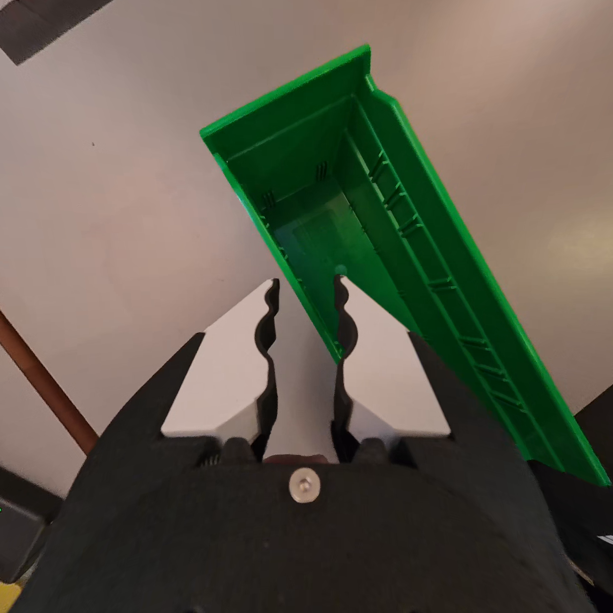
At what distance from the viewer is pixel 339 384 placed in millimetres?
74

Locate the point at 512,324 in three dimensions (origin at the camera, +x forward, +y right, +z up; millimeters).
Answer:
(143, 115, -10)

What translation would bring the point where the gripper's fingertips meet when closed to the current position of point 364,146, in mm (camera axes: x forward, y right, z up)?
(28, 41, 96)

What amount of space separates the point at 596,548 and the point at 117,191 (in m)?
0.68

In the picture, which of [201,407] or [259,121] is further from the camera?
[259,121]

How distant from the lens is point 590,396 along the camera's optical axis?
248 mm

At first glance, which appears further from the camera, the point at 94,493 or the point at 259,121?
the point at 259,121

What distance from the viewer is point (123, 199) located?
0.774ft

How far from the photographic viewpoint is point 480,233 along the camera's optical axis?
0.812 feet

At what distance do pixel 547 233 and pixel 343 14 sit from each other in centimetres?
28.7

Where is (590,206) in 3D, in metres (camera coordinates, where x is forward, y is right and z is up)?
(0.251, 0.278, 0.098)

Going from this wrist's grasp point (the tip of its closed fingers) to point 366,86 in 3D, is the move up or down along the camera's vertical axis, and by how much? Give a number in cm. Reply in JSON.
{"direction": "up", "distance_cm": 11.4}

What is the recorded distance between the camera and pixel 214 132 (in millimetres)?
136

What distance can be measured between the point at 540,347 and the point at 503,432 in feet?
0.84

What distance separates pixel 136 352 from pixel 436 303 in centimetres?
26.0

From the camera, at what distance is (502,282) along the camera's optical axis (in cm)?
24.7

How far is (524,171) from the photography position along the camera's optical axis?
0.820 ft

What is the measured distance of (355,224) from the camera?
24.0 centimetres

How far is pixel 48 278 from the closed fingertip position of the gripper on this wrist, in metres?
0.25

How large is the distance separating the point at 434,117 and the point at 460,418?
0.955 ft

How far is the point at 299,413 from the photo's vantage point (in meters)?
0.24

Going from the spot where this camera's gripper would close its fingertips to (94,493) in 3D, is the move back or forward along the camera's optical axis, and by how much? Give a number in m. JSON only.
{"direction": "back", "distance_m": 0.100}

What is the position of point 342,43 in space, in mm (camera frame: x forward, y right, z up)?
(246, 34, 251)

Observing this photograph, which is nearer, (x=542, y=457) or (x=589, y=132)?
(x=542, y=457)

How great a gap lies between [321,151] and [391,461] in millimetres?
210

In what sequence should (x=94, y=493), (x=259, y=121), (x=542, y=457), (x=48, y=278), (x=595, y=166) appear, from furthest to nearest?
(x=595, y=166) > (x=48, y=278) > (x=542, y=457) > (x=259, y=121) > (x=94, y=493)

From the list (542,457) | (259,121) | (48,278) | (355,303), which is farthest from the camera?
(48,278)
